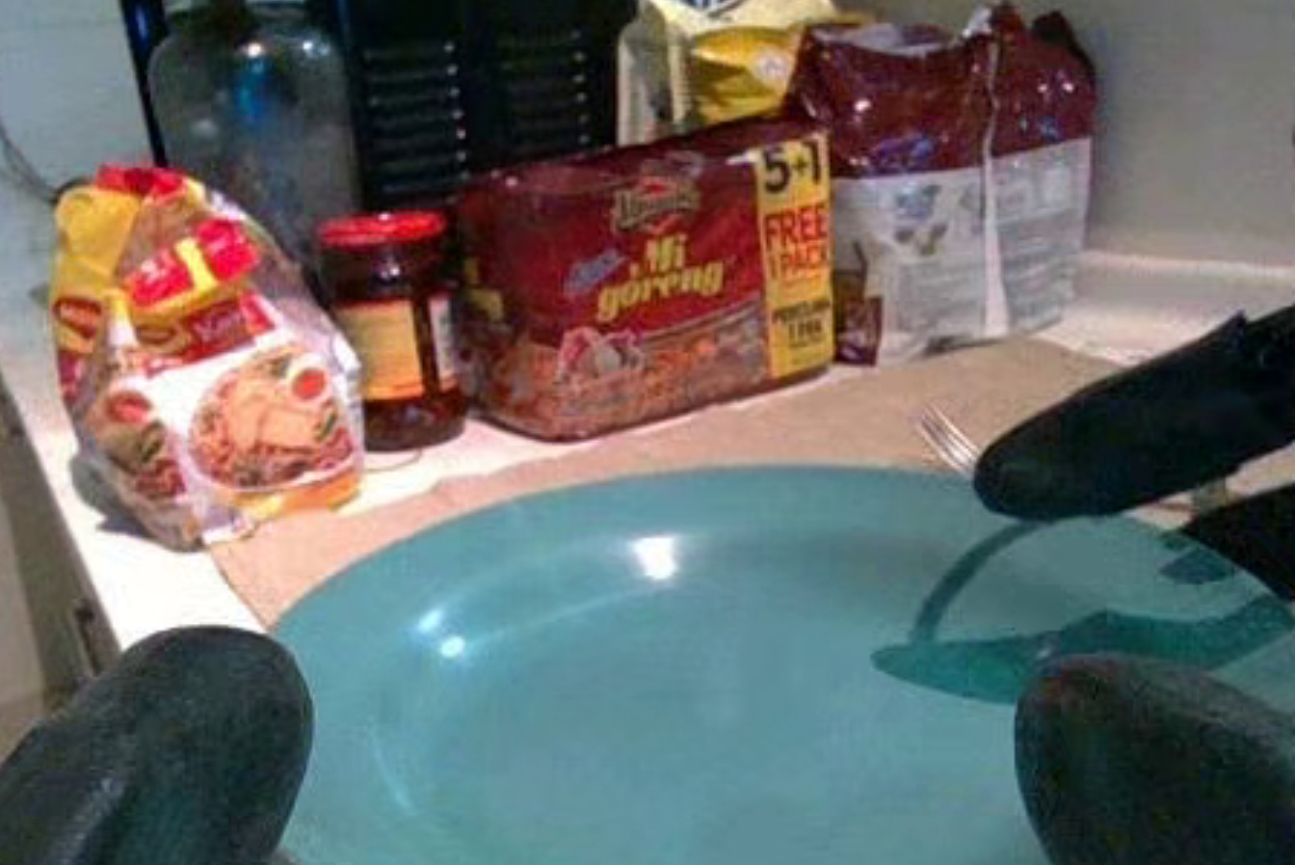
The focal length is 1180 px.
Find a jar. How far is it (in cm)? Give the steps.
Position in the image: (383, 258)
Endpoints: (380, 215), (404, 446)
Span in the image = sqrt((404 - 380)^2 + (446 - 215)^2) = 232 px
Physical span ≈ 10.2 cm
Distance = focal length * physical span / span in the image = 1180 * 10.2 / 232 = 51.9 cm
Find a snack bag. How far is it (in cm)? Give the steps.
Position in the image: (215, 383)
Endpoints: (143, 171), (255, 518)
Span in the image = sqrt((255 - 143)^2 + (518 - 171)^2) = 365 px
Physical span ≈ 14.8 cm
Distance = focal length * physical span / span in the image = 1180 * 14.8 / 365 = 47.8 cm
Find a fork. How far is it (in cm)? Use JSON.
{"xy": [940, 432], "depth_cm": 45.0}
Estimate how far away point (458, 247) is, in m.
0.536
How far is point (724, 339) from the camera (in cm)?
54.9
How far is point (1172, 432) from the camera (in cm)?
23.1
